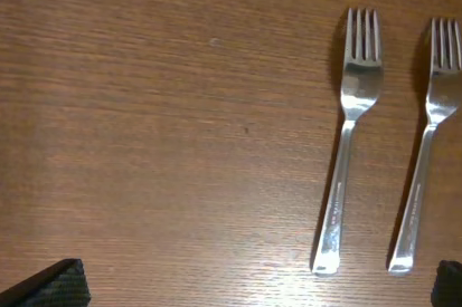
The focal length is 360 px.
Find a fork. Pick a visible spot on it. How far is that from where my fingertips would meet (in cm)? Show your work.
Where the fingertips would meet: at (255, 277), depth ≈ 9.5 cm
Fork: at (363, 73), depth ≈ 22.5 cm
Ahead = object depth − fingertip depth = 22.5 − 9.5 = 13.0 cm
Right of the fingertips ≈ 6.6 cm
Down from the fingertips ≈ -7.9 cm
Distance = √(ahead² + right² + down²) = √(13.0² + 6.6² + (-7.9)²) = 16.6 cm
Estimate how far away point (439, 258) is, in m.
0.28
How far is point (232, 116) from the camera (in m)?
0.23
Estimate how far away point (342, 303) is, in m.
0.28
